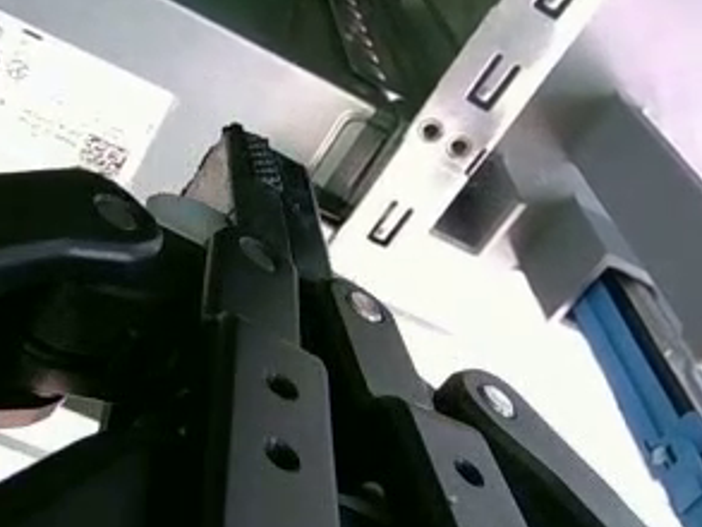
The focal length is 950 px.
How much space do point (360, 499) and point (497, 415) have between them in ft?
0.081

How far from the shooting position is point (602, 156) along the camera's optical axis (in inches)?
14.88

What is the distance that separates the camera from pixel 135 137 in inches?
8.20

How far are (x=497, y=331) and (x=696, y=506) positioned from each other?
16.2cm

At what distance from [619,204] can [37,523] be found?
1.019 ft

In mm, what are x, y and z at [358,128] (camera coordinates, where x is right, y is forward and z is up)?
(1, 213, 30)

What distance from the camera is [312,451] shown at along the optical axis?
0.087 metres

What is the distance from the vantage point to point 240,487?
7.7 centimetres

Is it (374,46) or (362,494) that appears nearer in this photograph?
(362,494)

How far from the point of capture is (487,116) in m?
0.201

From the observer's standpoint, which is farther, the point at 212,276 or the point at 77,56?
the point at 77,56

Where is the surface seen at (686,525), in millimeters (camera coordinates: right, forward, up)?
(96, 299, -77)

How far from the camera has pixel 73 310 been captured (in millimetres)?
104

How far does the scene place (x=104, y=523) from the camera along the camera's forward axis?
76mm

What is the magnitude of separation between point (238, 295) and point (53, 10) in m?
0.111

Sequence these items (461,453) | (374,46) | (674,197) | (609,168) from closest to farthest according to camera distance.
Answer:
(461,453), (374,46), (674,197), (609,168)

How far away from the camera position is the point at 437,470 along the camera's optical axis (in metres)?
0.093

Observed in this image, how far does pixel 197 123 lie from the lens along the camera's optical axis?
8.20 inches

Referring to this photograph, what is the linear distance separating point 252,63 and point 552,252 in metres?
0.231

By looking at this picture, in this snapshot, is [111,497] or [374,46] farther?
[374,46]

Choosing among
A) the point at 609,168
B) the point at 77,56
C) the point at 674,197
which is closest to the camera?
the point at 77,56

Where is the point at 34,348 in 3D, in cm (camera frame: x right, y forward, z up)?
(-3.6, 10.3, -1.0)

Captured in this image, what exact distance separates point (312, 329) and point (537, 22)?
9.7cm
